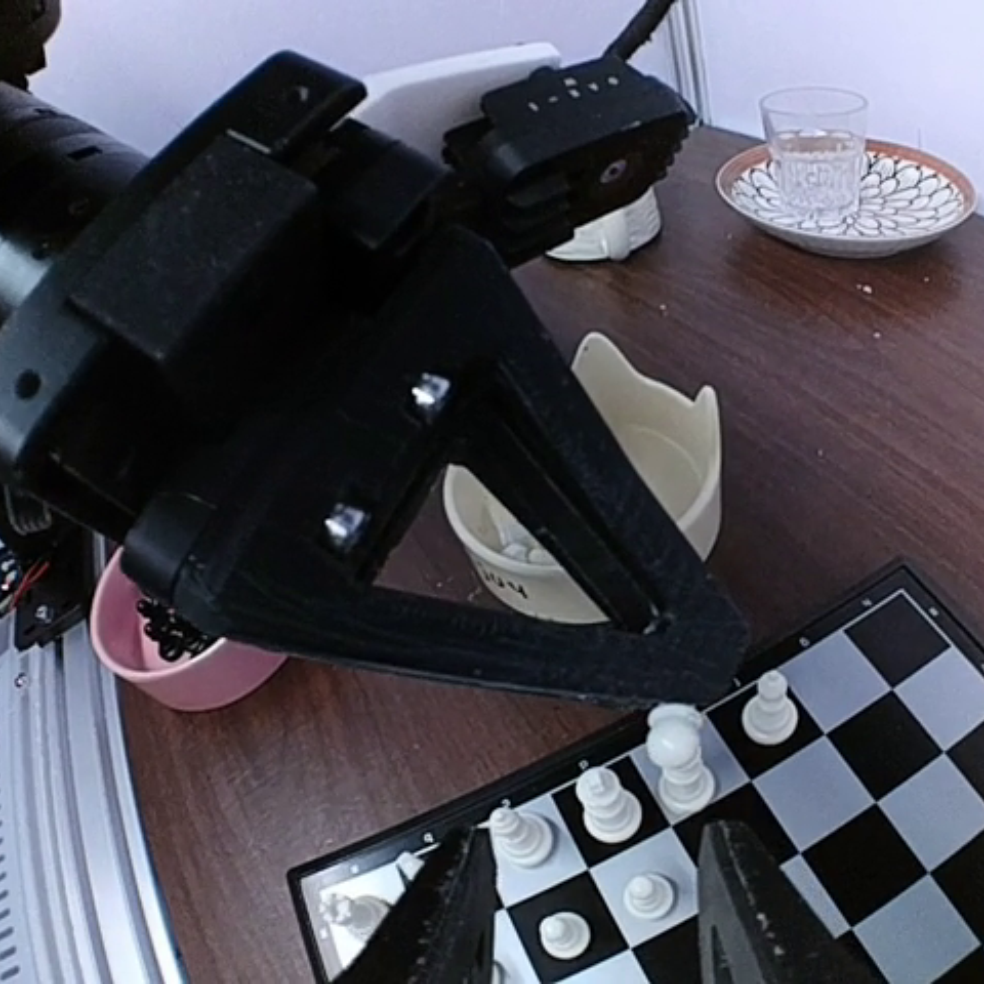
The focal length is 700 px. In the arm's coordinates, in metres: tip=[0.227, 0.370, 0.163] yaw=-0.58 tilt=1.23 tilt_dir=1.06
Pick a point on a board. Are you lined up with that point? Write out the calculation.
Board: at (952, 835)
Where the gripper would land, going straight down: (676, 962)
Gap right in the picture ≈ 0.096 m
Gap up in the picture ≈ 0.029 m
Picture right, in the arm's axes = (cos(yaw), sin(yaw)) = (cos(-0.58), sin(-0.58)) = (0.836, -0.548)
Picture up, in the arm's axes = (-sin(yaw), cos(yaw)) = (0.548, 0.836)
Move = gap right · picture right + gap up · picture up = 0.096 · (0.836, -0.548) + 0.029 · (0.548, 0.836) = (0.096, -0.028) m
New position = tip + move = (0.227, 0.370) + (0.096, -0.028) = (0.323, 0.342) m
Distance to move = √(0.096² + (-0.028)²) = 0.100 m
Lined up (within 0.02 m)? 0.100 ≥ 0.02, so no
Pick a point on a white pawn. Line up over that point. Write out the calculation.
White pawn: at (769, 718)
Where the gripper would land, going straight down: (676, 962)
Gap right in the picture ≈ 0.038 m
Gap up in the picture ≈ 0.079 m
Picture right, in the arm's axes = (cos(yaw), sin(yaw)) = (cos(-0.58), sin(-0.58)) = (0.836, -0.548)
Picture up, in the arm's axes = (-sin(yaw), cos(yaw)) = (0.548, 0.836)
Move = gap right · picture right + gap up · picture up = 0.038 · (0.836, -0.548) + 0.079 · (0.548, 0.836) = (0.075, 0.045) m
New position = tip + move = (0.227, 0.370) + (0.075, 0.045) = (0.302, 0.415) m
Distance to move = √(0.075² + 0.045²) = 0.087 m
Lined up already (within 0.02 m)? 0.087 ≥ 0.02, so no
